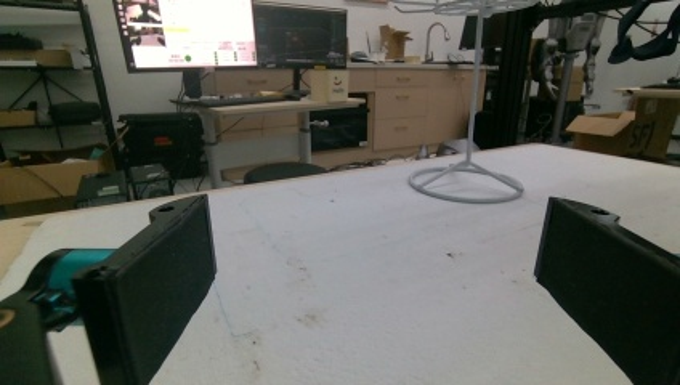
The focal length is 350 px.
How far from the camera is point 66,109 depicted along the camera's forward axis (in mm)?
2366

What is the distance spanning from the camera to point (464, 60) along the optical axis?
3323 millimetres

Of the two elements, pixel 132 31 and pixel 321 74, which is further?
pixel 321 74

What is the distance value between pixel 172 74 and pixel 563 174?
2925 mm

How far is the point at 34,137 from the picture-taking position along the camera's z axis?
95.30 inches

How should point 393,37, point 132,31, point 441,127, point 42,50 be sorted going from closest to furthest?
point 132,31
point 42,50
point 393,37
point 441,127

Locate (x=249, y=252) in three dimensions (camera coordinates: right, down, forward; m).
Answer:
(-0.073, 0.048, 0.278)

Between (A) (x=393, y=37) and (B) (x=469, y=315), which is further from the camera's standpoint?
(A) (x=393, y=37)

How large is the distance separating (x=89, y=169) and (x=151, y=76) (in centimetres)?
101.9

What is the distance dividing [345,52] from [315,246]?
6.302 ft

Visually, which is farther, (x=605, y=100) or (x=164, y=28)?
(x=605, y=100)

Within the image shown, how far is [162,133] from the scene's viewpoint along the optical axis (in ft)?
8.07

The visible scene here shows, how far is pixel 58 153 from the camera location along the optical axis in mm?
2223

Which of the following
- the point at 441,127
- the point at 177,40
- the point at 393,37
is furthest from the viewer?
the point at 441,127

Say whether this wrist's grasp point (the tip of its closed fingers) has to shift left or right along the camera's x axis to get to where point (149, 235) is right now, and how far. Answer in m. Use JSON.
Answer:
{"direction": "left", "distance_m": 0.049}

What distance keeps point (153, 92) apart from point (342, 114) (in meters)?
1.50

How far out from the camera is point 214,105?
4.769ft

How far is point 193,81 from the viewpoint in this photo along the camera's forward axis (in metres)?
1.68

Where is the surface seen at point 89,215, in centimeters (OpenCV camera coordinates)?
(-25.6, 2.4, 35.1)

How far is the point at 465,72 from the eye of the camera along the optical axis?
126.36 inches

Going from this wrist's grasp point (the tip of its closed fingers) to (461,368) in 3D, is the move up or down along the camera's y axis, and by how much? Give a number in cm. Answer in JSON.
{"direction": "down", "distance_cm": 7.8}

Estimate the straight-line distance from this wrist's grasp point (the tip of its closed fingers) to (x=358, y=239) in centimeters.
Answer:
18.9

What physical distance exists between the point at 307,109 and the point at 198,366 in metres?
1.50

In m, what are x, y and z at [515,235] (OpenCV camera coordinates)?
(0.155, 0.038, 0.307)

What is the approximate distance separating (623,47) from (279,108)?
130.5 cm

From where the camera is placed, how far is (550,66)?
2926 mm

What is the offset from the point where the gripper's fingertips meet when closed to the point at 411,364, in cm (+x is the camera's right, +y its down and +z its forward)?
(2.5, 7.8, 5.7)
